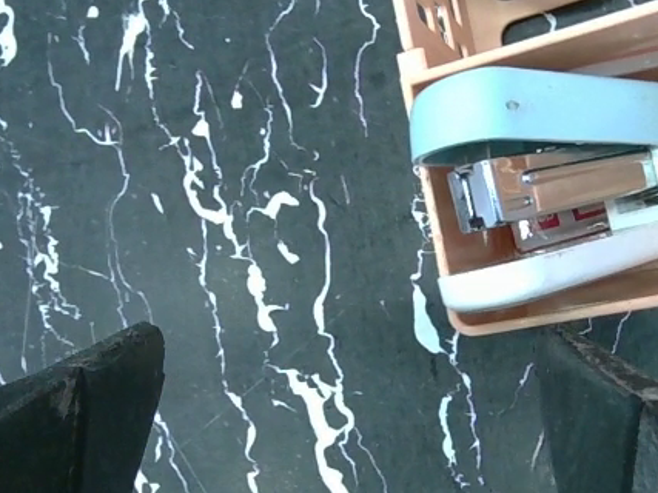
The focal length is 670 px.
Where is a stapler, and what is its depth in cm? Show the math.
Position in the image: (626, 153)
Opposite edges: (572, 74), (614, 273)
Size in the image = √((614 − 572)² + (273 − 74)²) = 203 px
Real size ≈ 4.5 cm
Distance from the camera = focal length × real size ÷ size in the image = 670 × 4.5 ÷ 203 = 14.9 cm
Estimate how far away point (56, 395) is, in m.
0.099
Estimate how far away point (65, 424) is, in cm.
10.1
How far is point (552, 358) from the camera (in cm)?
13.6
